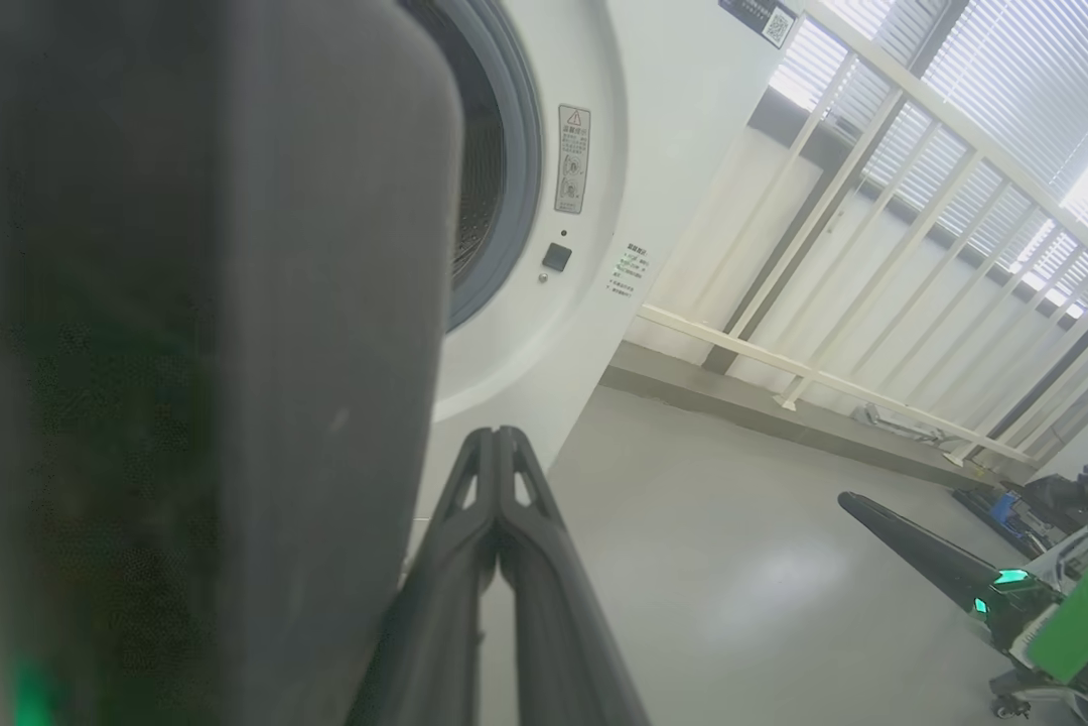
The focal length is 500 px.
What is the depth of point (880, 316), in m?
1.448
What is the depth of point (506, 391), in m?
0.487
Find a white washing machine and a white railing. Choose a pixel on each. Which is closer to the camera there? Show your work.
White washing machine: pixel (610, 87), depth ≈ 36.6 cm
White railing: pixel (1013, 379), depth ≈ 160.0 cm
Compare the depths: 36.6 < 160.0
Closer to the camera: white washing machine
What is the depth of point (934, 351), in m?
1.523
